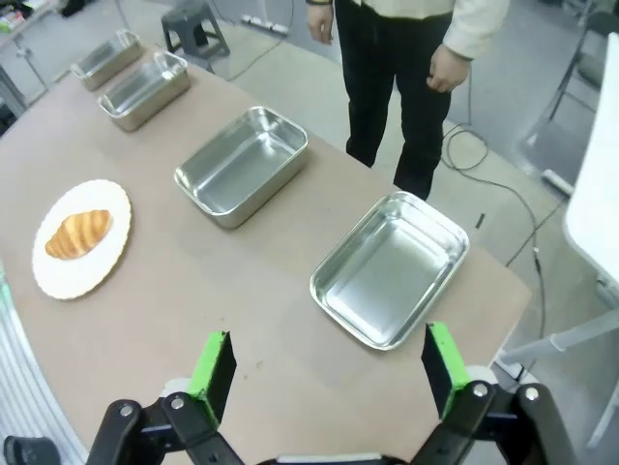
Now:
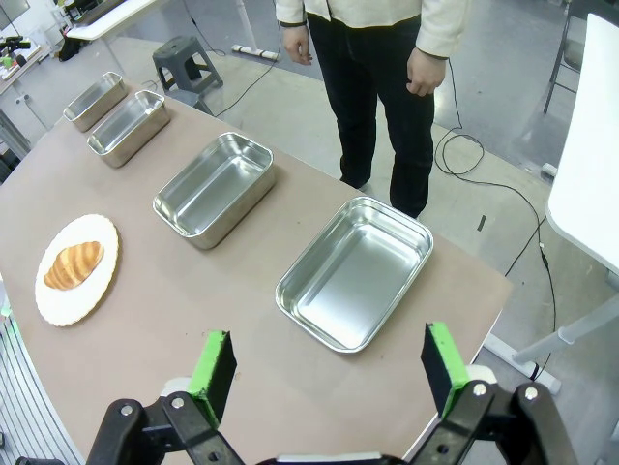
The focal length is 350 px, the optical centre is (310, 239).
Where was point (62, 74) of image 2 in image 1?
[64, 30]
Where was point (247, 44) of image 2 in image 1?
[257, 15]
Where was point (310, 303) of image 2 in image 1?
[339, 295]
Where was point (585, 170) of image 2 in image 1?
[602, 189]
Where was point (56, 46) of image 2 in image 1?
[60, 2]
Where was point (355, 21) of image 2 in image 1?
[386, 9]
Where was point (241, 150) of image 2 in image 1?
[269, 126]
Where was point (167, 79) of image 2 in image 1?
[174, 44]
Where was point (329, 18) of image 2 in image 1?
[359, 3]
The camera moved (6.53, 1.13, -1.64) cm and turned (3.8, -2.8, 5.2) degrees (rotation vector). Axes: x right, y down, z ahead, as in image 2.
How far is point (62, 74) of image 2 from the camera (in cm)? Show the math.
In image 1: (64, 30)
Lens distortion: too large to triangulate
Depth by eye ≈ 327.0 cm
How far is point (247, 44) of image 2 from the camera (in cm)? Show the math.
In image 1: (257, 15)
Lens distortion: too large to triangulate
Depth by eye ≈ 251.0 cm
